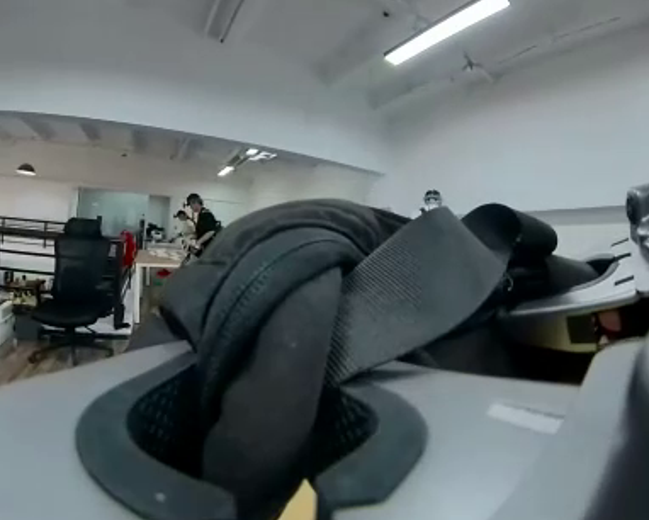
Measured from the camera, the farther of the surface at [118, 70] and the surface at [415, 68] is the surface at [415, 68].
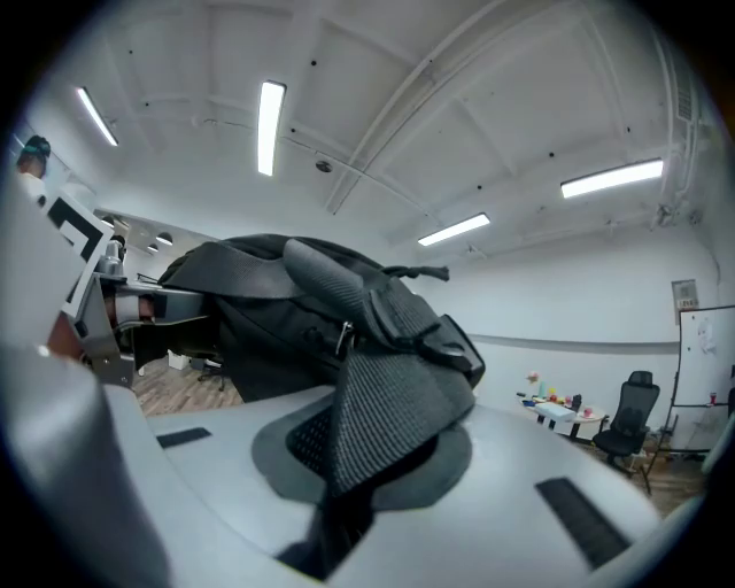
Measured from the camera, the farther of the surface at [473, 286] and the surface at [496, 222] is the surface at [473, 286].
